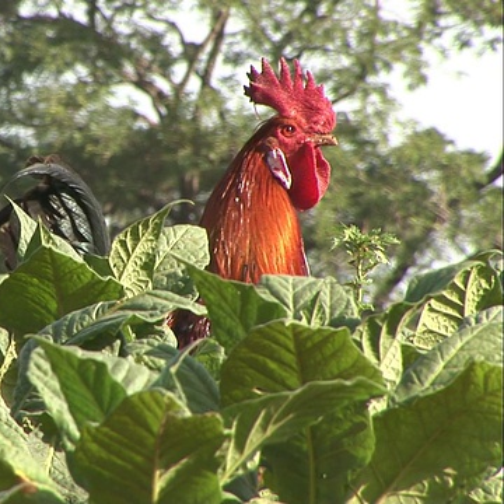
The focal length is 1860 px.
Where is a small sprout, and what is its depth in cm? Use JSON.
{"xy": [363, 256], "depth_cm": 200.2}
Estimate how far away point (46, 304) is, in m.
1.865
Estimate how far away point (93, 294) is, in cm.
185.9
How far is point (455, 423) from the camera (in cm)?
169.1
